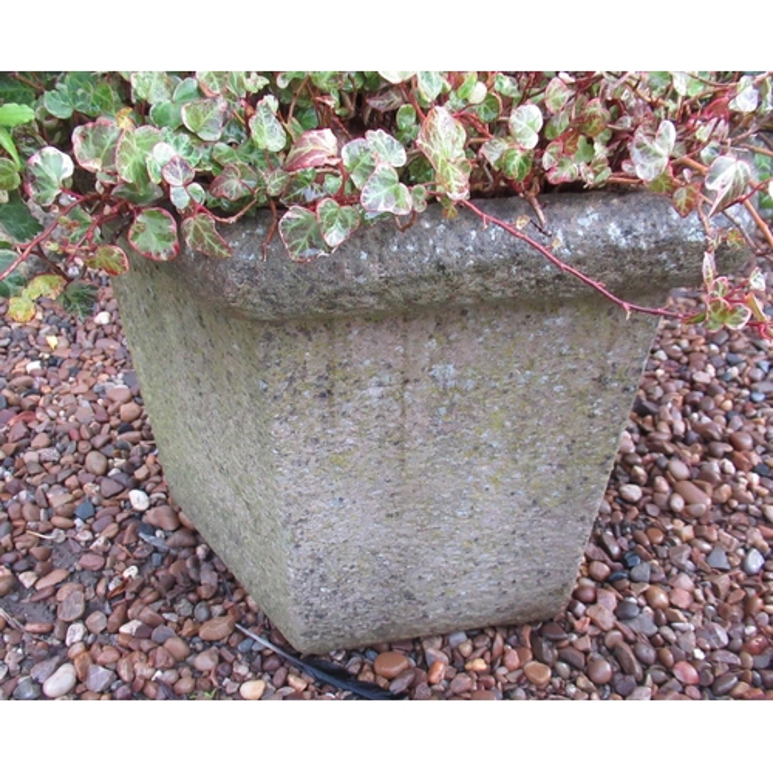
In the real scene, the stone planter near (402, 412) and the planter rim near (458, 262) are separated by one hundred thirty-three millimetres, point to point.
Taking its longest dimension, the variegated ivy leaf near (446, 152) measures about fifty millimetres.
Based on the photo, the length of the planter rim near (458, 262) is estimated at three hundred forty millimetres.
